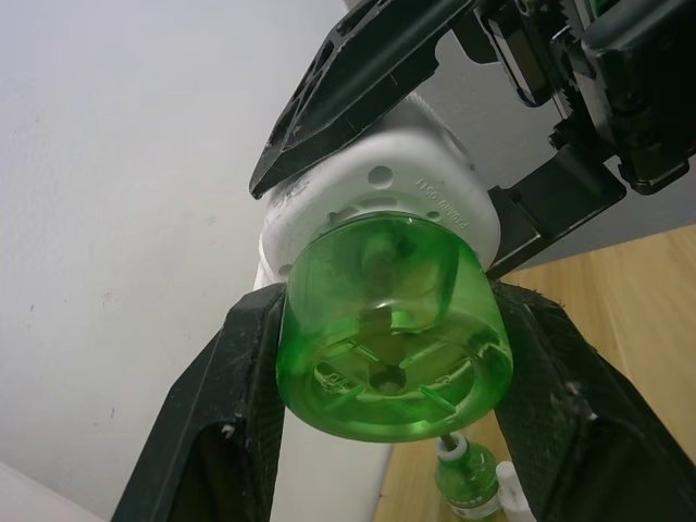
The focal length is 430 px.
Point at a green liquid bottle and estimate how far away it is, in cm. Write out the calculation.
Position in the image: (389, 344)
Endpoints: (283, 317), (508, 341)
Size in the image = √((508 − 283)² + (341 − 317)²) = 226 px
Physical size ≈ 3.9 cm
Depth = focal length × physical size / size in the image = 430 × 3.9 / 226 = 7.4 cm
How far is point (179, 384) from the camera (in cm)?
6.5
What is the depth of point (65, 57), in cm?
31.7
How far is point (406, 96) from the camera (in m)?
0.096
